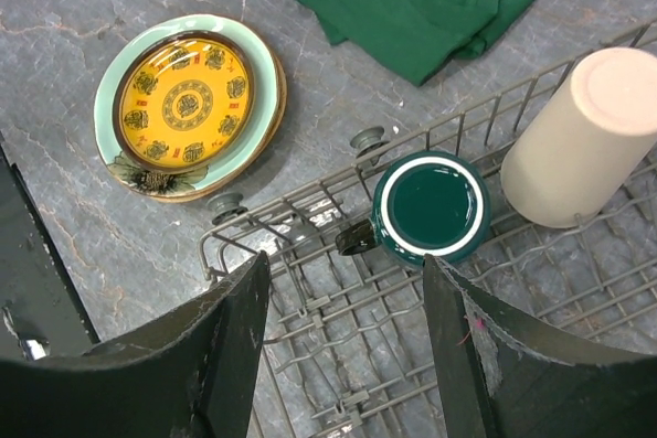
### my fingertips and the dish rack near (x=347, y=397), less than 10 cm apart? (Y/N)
N

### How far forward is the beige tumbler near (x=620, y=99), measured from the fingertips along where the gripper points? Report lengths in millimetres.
122 mm

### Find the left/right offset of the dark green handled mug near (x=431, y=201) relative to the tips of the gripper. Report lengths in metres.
right 0.058 m

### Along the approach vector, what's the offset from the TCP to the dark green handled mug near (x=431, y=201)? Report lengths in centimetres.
11.6 cm

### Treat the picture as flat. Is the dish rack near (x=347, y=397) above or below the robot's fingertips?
below

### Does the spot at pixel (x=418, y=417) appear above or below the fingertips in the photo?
below

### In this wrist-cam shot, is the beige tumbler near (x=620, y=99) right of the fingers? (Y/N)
Y

